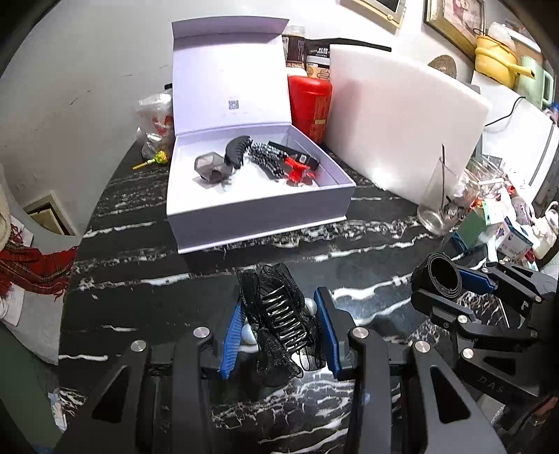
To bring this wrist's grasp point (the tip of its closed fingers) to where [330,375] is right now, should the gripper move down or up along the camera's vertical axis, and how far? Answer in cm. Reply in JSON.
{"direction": "down", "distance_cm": 8.8}

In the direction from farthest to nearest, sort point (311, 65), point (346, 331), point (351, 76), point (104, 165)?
point (104, 165)
point (311, 65)
point (351, 76)
point (346, 331)

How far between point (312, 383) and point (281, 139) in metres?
0.410

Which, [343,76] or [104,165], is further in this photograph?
[104,165]

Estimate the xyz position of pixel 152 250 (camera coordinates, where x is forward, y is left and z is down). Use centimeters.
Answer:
(22.9, 15.4, 1.8)

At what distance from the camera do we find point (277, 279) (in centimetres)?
10.6

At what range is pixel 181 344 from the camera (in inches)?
2.70

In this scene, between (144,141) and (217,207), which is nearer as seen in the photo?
(217,207)

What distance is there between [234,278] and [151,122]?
34.1 centimetres

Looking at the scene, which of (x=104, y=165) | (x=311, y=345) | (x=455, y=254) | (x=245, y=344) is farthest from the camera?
(x=104, y=165)

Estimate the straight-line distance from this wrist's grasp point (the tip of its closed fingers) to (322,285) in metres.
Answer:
0.103

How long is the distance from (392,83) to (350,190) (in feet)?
0.702

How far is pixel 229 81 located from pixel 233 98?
0.039m

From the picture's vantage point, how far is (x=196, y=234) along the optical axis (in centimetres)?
22.2

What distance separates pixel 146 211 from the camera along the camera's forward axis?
0.276 meters

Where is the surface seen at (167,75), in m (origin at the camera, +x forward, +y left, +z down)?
(0.390, 0.294, -0.425)

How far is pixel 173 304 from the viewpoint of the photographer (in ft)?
0.620

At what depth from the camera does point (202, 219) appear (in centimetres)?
21.0

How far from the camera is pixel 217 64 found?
29.7 cm

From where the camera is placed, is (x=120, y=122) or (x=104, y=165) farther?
(x=104, y=165)

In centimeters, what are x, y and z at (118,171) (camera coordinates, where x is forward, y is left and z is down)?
(35.1, 34.3, -14.0)

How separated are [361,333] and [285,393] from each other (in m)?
0.118

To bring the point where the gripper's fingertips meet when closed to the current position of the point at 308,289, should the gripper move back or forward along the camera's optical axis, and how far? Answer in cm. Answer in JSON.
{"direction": "forward", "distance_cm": 8.5}

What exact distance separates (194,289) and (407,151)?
0.375 metres

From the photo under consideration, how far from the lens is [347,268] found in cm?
23.7

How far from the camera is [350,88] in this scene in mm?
318

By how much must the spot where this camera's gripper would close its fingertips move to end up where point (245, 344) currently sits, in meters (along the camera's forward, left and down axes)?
(0.042, 0.029, 0.061)
